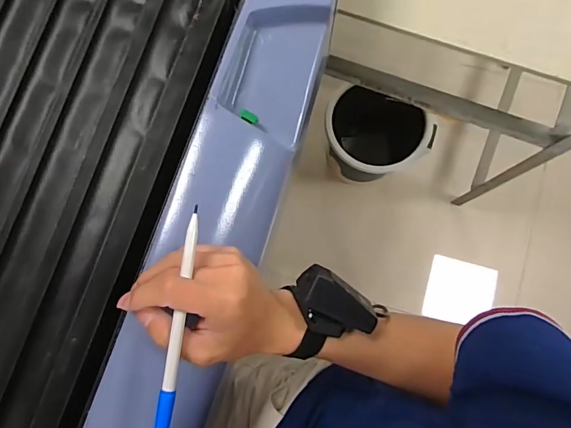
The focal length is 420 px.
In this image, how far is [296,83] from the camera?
0.418 m

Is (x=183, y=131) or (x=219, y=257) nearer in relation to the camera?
(x=219, y=257)

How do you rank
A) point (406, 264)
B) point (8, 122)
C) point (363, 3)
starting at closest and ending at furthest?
point (8, 122), point (363, 3), point (406, 264)

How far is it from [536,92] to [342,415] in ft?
3.609

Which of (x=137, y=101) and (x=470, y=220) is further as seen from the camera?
(x=470, y=220)

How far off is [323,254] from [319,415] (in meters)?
0.707

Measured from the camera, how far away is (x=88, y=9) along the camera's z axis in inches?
16.16

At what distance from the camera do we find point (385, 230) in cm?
125.8

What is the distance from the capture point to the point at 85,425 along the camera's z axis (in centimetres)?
32.7

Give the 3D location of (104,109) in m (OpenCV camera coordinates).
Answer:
(-0.176, -0.101, 0.401)

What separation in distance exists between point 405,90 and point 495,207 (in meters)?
0.641

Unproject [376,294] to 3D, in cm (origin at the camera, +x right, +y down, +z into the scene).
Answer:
(26.0, 23.3, 124.3)

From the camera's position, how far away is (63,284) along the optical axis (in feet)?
1.149

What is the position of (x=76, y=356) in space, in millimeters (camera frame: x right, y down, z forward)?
(-177, 121, 346)

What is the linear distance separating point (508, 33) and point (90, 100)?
569 millimetres

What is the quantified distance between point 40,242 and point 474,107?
30.39 inches

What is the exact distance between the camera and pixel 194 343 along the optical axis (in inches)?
12.04

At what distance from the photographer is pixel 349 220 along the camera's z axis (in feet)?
4.010

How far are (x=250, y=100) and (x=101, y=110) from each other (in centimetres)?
14.5

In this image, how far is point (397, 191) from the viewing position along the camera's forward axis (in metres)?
1.262

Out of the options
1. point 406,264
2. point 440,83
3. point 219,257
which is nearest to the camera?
point 219,257

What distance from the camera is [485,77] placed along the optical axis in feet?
4.480
